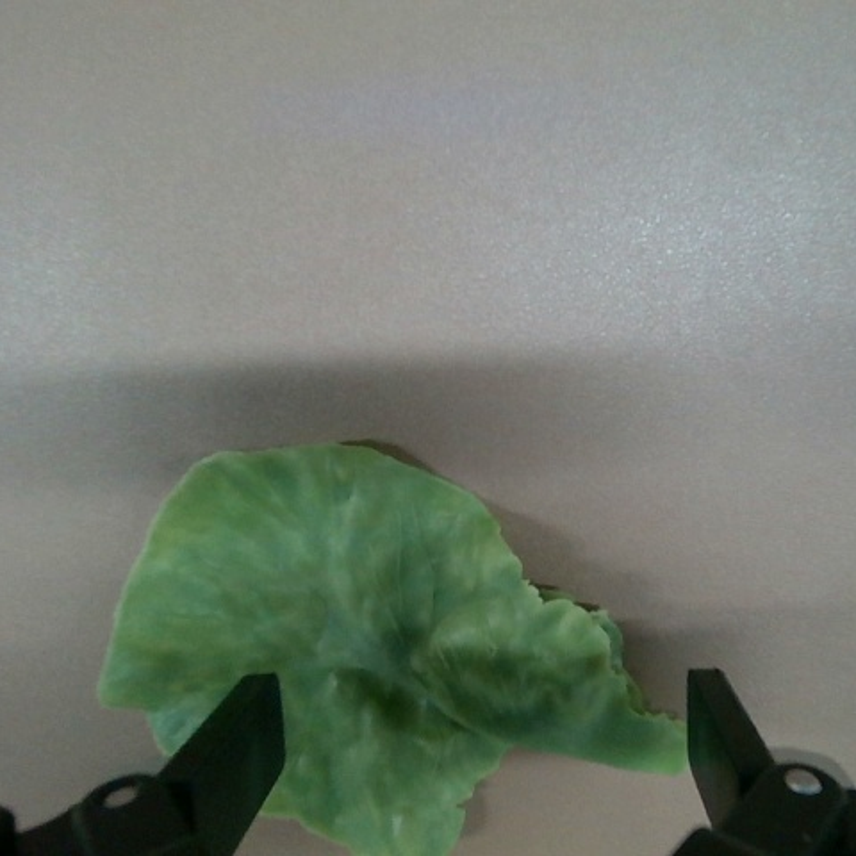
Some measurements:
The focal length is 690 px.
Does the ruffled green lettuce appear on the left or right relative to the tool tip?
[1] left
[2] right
[1] left
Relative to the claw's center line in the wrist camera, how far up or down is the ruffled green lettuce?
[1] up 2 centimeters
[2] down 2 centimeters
[1] up 2 centimeters
